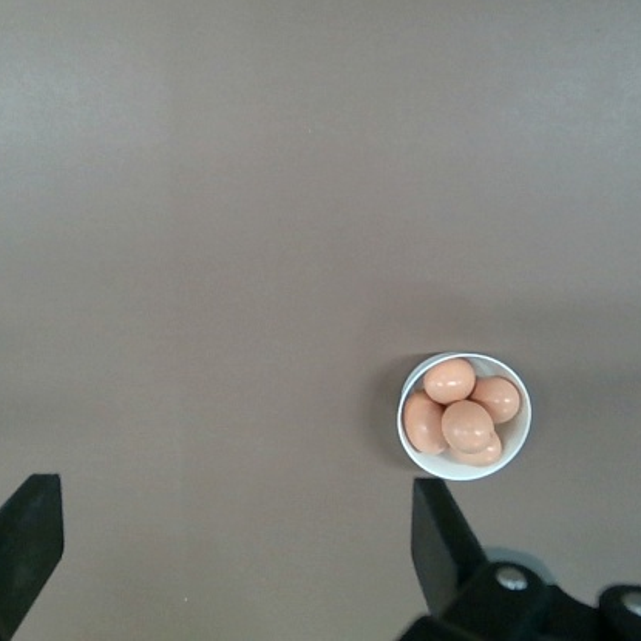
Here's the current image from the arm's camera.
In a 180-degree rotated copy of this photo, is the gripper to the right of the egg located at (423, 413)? yes
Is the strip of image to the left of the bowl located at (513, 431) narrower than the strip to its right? no
